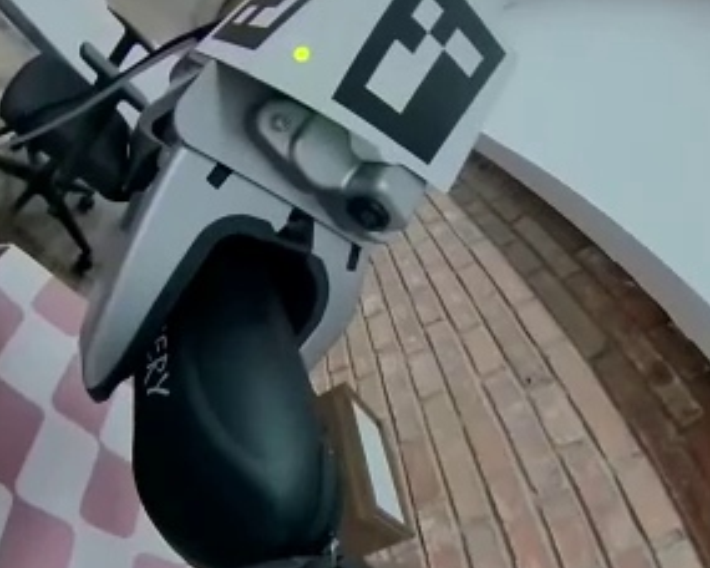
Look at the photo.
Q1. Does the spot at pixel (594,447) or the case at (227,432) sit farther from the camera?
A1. spot at pixel (594,447)

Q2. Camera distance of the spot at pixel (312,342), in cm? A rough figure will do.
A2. 18

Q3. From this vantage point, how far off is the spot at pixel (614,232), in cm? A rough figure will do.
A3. 59

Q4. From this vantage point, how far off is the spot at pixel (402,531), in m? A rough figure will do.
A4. 0.39

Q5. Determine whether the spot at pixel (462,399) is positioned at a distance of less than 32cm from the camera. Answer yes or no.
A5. no

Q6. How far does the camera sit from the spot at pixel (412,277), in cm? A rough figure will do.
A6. 93

